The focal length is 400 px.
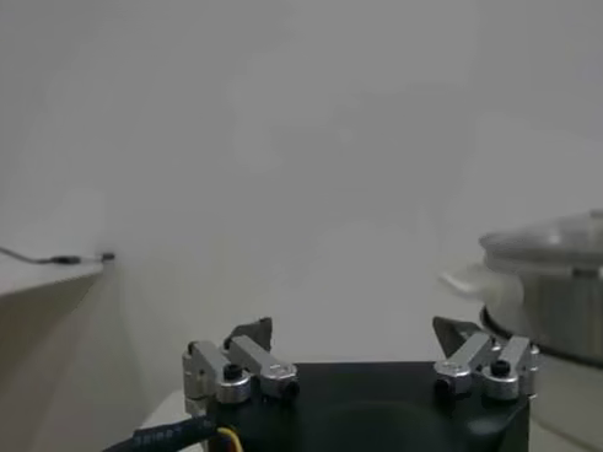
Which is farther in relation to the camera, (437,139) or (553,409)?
(437,139)

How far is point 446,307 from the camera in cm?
62.9

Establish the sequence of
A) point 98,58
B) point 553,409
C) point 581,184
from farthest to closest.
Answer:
point 98,58 > point 581,184 > point 553,409

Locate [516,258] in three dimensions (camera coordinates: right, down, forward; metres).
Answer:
(0.154, 0.023, 0.277)

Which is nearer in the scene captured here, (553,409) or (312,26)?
(553,409)

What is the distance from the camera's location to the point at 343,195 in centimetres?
63.6

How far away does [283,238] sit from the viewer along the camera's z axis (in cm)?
64.4

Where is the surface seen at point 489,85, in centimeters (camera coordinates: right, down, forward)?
(29.6, -22.1, 61.3)

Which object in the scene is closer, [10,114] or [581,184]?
[581,184]

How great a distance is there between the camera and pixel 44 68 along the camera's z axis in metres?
0.663

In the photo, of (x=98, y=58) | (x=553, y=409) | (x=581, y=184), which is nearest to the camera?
(x=553, y=409)

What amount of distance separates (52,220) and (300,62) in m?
0.466

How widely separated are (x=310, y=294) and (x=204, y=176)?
25.0 centimetres

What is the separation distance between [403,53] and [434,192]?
0.730ft

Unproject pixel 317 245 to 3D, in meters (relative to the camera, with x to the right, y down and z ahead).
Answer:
(0.027, 0.030, 0.641)

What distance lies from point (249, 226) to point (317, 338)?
0.208 meters

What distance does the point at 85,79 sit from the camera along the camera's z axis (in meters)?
0.659

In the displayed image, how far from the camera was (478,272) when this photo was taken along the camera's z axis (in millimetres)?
311

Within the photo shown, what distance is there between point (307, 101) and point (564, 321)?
1.623 feet

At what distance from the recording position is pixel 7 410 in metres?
0.676

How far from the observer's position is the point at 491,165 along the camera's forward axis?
617mm

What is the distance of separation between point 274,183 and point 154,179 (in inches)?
7.49

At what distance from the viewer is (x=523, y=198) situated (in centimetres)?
61.5
